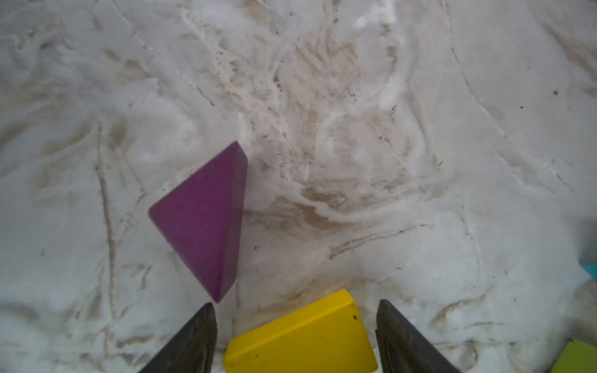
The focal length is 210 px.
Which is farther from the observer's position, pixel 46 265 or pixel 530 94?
pixel 530 94

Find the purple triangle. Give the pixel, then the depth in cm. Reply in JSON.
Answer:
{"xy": [200, 218], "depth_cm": 7.8}

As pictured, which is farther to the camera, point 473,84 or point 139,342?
point 473,84

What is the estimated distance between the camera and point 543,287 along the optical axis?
11.1 cm

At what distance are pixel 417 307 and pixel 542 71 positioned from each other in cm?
14.7

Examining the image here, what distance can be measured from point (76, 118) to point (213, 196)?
93mm

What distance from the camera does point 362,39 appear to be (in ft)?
0.389

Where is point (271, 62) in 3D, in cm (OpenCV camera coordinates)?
(-1.3, -6.7, 11.5)

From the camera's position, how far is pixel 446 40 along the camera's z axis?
0.398 feet

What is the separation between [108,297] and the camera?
100mm

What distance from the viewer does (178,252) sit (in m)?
0.077

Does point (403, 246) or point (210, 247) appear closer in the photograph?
point (210, 247)

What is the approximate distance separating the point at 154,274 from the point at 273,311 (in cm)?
6.0

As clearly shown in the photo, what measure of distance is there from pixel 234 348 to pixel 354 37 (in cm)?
15.9

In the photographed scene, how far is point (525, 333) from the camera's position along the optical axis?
0.356 feet

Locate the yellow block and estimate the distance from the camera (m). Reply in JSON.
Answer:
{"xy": [300, 338], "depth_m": 0.086}

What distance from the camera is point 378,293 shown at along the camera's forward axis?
10.6 centimetres

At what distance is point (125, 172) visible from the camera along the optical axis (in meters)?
0.105

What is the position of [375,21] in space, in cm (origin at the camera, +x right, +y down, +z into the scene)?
(4.6, -9.2, 12.0)
